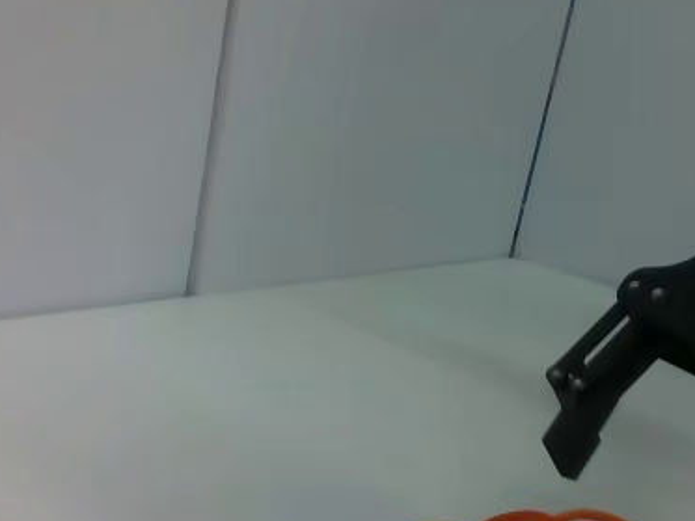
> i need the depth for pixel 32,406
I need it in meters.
0.487 m or so.
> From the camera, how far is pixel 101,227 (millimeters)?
612 mm from the camera.
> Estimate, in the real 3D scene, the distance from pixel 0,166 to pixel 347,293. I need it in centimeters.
roughly 27.0 cm
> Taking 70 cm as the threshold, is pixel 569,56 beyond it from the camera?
Yes.
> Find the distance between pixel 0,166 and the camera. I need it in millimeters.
Around 555 mm.
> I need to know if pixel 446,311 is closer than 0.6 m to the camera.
No.
